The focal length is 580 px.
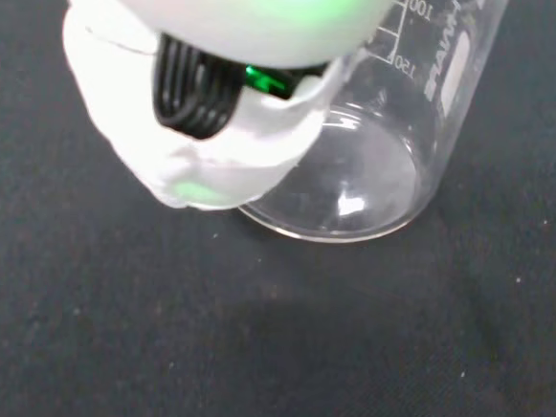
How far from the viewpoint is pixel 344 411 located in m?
0.119

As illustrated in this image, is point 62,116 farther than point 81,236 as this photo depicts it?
Yes

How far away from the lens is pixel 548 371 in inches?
5.07

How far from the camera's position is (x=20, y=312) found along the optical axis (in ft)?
0.424

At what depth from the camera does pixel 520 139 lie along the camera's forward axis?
182 mm

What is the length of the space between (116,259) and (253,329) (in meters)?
0.038

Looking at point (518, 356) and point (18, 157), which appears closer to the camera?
point (518, 356)

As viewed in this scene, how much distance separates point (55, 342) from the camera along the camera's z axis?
0.125 m

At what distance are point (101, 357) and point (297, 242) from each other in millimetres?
53

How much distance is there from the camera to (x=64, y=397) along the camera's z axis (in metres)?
0.117

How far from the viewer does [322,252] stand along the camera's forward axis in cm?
14.7

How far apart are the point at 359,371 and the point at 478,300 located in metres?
0.036

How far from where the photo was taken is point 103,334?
127 mm

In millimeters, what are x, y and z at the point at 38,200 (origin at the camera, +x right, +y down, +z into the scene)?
(-61, -2, 151)

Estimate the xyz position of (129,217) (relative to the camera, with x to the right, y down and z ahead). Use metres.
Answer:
(-0.038, 0.002, 0.150)

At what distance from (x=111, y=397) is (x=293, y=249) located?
5.4 centimetres

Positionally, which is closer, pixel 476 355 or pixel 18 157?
pixel 476 355

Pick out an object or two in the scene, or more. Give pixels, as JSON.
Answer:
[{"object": "beaker", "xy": [372, 171]}]
